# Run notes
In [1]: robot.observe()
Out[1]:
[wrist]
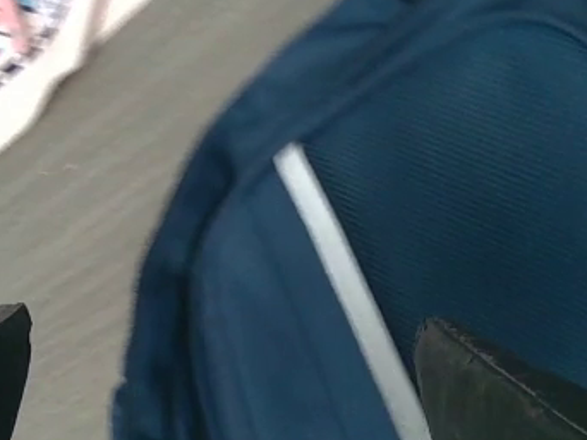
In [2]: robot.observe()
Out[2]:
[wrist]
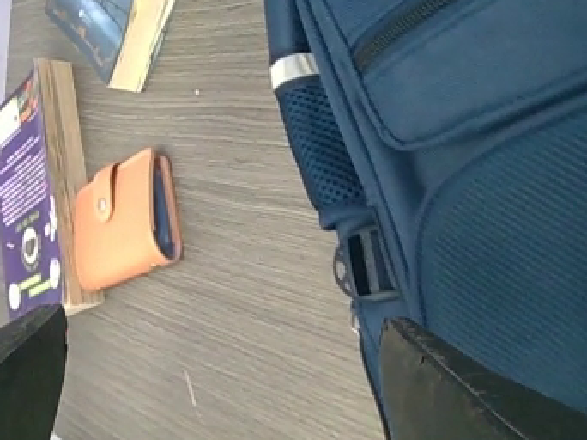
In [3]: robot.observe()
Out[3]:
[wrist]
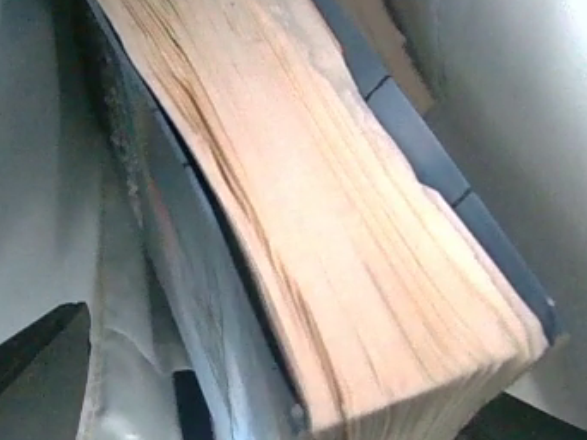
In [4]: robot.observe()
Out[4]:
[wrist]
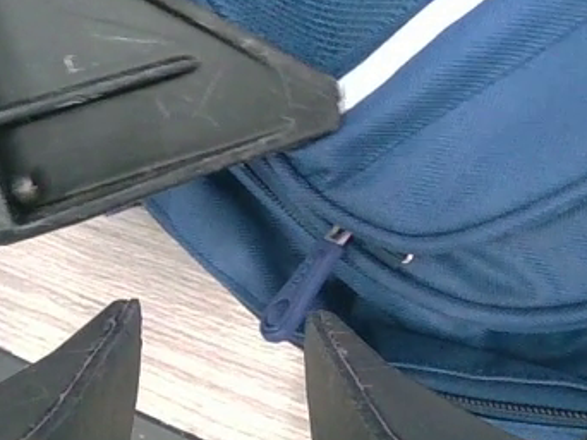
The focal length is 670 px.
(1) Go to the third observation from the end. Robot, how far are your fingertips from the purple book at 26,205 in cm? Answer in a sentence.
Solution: From the fingertips, the distance to the purple book at 26,205 comes to 43.6 centimetres.
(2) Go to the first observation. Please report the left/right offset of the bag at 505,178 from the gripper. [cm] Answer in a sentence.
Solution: Centering the tool tip on the bag at 505,178 calls for a sideways translation of 8.2 centimetres right.
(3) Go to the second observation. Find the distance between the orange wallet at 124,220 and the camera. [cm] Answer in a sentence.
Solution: The z-distance from the camera to the orange wallet at 124,220 is 45.0 centimetres.
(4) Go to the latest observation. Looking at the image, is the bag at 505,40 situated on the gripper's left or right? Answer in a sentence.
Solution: Measured against the claw, the bag at 505,40 lies right.
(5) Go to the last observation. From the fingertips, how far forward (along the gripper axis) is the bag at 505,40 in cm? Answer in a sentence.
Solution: The gripper's remaining advance to be level with the bag at 505,40 is 5.1 centimetres.
